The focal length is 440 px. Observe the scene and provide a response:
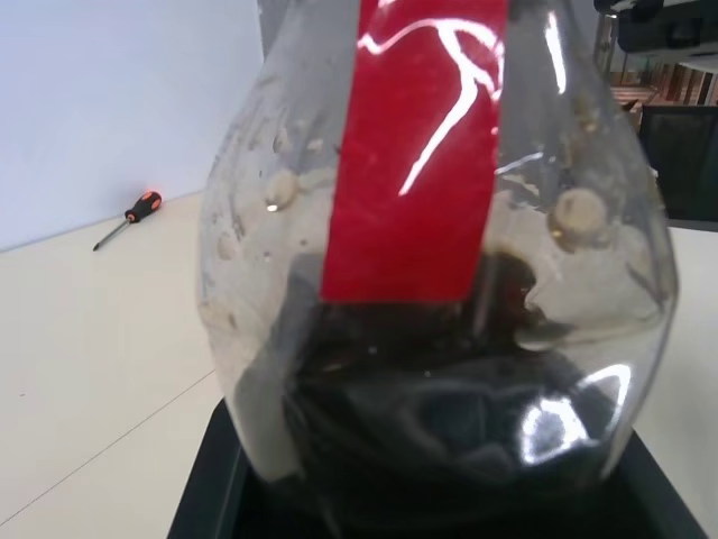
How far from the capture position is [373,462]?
65mm

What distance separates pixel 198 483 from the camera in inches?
2.44

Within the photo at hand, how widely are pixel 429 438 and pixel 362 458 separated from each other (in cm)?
1.0

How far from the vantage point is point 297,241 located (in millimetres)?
189

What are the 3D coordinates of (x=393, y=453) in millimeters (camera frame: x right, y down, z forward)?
(5, 27, 65)

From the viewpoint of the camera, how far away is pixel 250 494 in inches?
2.51

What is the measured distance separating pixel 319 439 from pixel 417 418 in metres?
0.015

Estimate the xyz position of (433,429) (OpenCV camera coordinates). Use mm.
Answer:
(11, 24, 66)

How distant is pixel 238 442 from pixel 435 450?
0.030 m

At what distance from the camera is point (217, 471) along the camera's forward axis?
6.4 cm

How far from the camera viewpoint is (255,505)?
2.54 inches

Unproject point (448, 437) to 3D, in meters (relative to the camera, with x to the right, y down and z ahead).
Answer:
(0.013, 0.025, 0.066)

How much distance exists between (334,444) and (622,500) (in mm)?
44

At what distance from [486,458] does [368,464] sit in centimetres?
1.7

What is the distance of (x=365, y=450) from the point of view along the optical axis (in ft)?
0.214

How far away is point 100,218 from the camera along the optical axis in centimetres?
63.7

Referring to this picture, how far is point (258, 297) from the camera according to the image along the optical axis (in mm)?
194
